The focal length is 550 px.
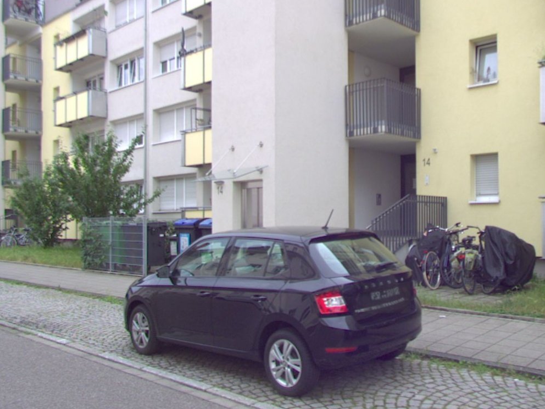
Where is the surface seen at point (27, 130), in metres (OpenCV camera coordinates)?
(-13.22, -3.93, 31.29)

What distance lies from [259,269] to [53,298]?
7070 mm

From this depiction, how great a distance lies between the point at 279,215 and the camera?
12.2 m

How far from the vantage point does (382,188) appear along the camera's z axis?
54.4ft

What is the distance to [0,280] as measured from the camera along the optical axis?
1513 centimetres

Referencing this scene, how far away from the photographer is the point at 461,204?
13.1 m

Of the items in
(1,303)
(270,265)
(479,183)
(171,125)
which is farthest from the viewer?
(171,125)

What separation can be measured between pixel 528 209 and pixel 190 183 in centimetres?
1347

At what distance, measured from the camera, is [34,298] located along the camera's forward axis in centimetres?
1142

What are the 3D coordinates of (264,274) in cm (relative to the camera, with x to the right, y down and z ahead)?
(-8, 71, 580)

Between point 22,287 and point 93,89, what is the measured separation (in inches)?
575

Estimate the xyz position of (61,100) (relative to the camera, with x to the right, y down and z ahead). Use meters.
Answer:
(-10.25, -4.97, 28.05)

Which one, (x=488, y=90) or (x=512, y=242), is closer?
(x=512, y=242)

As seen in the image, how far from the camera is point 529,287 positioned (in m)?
9.22

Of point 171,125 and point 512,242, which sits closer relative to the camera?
point 512,242

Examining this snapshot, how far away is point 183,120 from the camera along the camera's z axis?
22344 millimetres

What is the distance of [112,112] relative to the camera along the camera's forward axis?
85.0ft

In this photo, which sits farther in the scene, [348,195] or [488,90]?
[348,195]

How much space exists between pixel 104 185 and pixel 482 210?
1299cm

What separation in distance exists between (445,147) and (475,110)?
1.13 meters

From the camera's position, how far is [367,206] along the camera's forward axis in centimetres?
1605

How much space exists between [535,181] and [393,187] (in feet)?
18.2

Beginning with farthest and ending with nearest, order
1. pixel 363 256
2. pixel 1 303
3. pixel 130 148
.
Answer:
pixel 130 148, pixel 1 303, pixel 363 256
